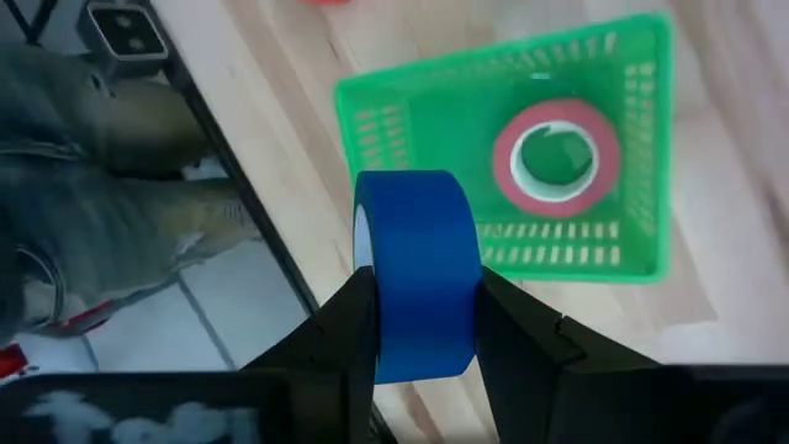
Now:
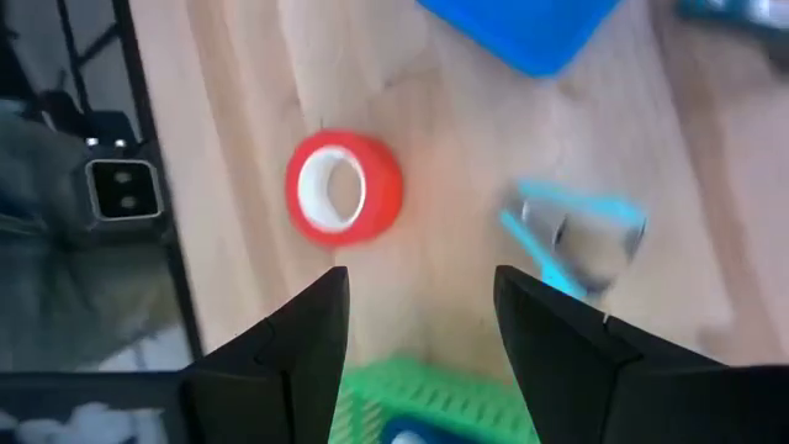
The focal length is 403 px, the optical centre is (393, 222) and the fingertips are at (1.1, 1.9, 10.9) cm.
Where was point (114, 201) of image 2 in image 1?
[122, 42]
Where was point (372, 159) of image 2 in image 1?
out of view
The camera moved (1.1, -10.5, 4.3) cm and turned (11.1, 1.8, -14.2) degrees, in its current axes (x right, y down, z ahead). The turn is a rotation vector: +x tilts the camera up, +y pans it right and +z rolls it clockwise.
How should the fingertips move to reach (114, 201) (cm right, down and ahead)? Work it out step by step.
Match in image 1: (122, 42)
Lens distortion: small
Without the rotation = (122, 42) rotated by (-11.1, -1.8, 14.2) degrees = (166, 69)
Parallax in y = 69 − 201 = -132 px
Pixels from centre = 69 − 222 = -153 px
Depth = (focal length × move down − pixels from centre × move ahead) ÷ parallax = (403 × (-10.5) − (-153) × 4.3) ÷ (-132) = (-4231.5 − (-657.9)) ÷ (-132) = -3573.6 ÷ (-132) = 27.1 cm
Right of the camera ≈ -19.0 cm
Down from the camera ≈ -1.4 cm
From the fingertips = (right, down, depth) − fingertips = (-19.0, -1.4, 27.1) − (1.1, 1.9, 10.9) = (-20.1, -3.3, 16.2) cm
Between the fingers? no
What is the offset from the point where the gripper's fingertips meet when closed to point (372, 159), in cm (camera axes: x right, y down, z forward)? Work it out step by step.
Match in image 1: out of view, so can't triangulate
Depth ≈ 20.1 cm
Right of the camera = (x − centre x) × depth ÷ focal length = (372 − 393) × 20.1 ÷ 403 = -1.0 cm
Down from the camera = (y − centre y) × depth ÷ focal length = (159 − 222) × 20.1 ÷ 403 = -3.1 cm
From the fingertips = (right, down, depth) − fingertips = (-1.0, -3.1, 20.1) − (1.1, 1.9, 10.9) = (-2.1, -5.0, 9.2) cm
Between the fingers? no
